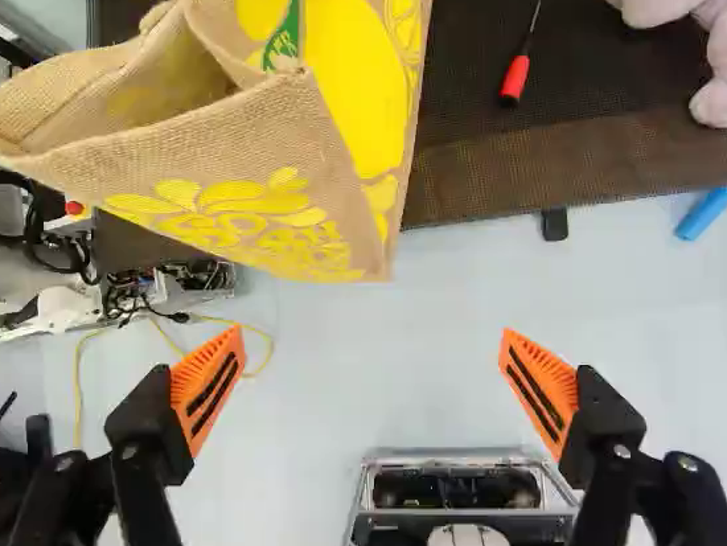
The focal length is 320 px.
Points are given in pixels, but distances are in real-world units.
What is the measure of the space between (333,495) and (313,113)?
48.38 inches

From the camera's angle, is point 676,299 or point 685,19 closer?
point 685,19

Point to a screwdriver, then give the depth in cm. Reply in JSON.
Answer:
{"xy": [516, 78], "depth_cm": 41.2}

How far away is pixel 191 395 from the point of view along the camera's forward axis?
130 mm

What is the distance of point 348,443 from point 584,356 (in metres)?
0.815

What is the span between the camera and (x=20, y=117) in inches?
6.90

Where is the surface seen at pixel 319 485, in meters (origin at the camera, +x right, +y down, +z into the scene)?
(-0.147, 0.715, 1.074)

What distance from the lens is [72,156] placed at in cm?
14.7

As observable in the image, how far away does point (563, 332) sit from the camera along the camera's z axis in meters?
0.989

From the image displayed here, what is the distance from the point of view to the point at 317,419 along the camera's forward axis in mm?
1091

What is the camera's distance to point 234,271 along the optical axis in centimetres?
115.6

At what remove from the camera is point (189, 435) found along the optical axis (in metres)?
0.126

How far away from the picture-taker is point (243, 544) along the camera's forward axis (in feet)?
3.607

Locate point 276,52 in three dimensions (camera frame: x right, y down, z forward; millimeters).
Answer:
(-67, -171, 244)

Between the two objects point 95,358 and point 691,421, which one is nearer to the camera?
point 691,421

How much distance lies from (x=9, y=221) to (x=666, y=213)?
1787mm

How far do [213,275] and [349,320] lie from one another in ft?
1.489

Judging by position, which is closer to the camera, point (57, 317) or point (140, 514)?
point (140, 514)
